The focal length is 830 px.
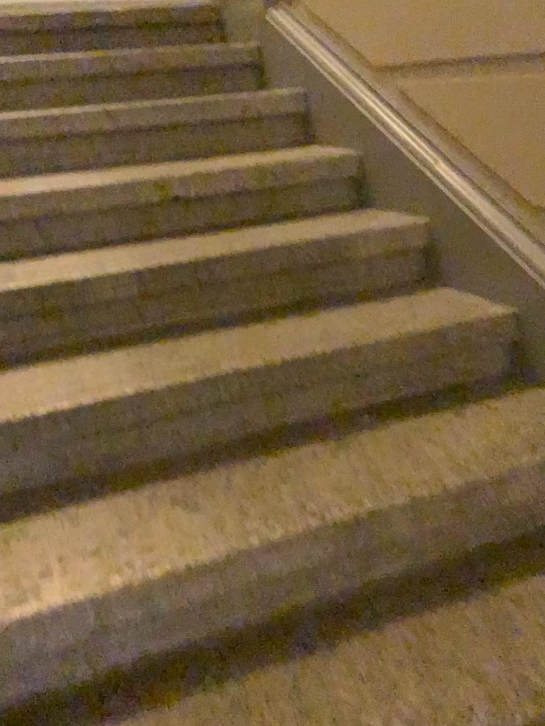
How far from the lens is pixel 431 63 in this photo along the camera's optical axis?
6.27 ft

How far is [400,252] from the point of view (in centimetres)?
198

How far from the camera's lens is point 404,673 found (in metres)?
1.16

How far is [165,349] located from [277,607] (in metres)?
0.53

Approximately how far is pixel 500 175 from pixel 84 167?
1.10m

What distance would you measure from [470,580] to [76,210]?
1263 mm

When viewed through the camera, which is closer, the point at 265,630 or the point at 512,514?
the point at 265,630

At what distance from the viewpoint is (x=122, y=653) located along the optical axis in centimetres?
114

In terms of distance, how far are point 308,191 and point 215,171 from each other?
0.27 metres

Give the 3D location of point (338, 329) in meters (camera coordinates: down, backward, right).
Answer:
(-0.07, -1.63, 0.13)

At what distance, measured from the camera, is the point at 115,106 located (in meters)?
2.27

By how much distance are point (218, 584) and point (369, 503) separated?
275mm

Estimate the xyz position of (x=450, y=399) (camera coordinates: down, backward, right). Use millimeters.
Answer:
(73, -1671, 360)

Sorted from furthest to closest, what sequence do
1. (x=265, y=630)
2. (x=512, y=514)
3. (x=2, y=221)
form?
(x=2, y=221) → (x=512, y=514) → (x=265, y=630)

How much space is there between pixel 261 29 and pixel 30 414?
174cm

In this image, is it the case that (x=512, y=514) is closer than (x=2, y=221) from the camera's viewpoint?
Yes

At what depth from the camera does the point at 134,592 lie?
1181 millimetres

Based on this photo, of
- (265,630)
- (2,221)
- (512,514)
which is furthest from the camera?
(2,221)

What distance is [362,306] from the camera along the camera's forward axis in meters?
1.77

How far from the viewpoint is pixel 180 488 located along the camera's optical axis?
140cm

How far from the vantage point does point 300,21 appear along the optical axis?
2.46 meters

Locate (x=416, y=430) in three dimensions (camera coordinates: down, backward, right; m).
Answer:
(0.12, -1.51, 0.26)

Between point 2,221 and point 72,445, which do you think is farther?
point 2,221
